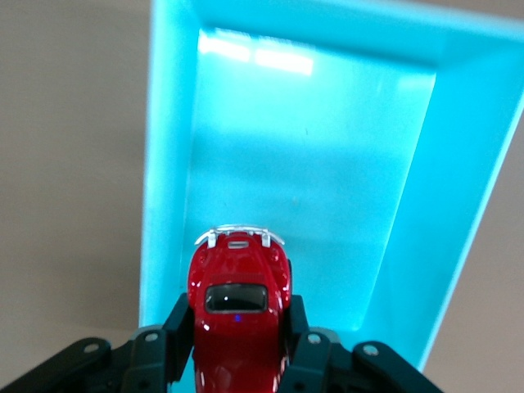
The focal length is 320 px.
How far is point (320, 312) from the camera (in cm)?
36.6
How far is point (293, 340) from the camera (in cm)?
12.1
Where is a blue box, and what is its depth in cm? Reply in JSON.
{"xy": [348, 126], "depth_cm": 30.6}
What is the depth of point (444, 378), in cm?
40.5
